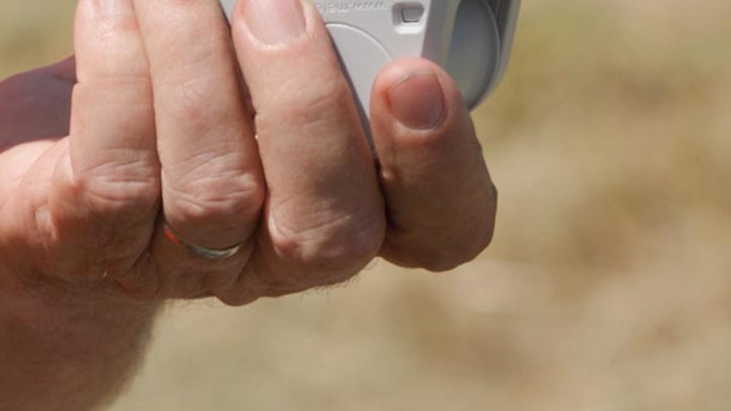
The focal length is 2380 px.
Measured from the camera, the wedding ring at pixel (202,249) is 20.9 inches away.
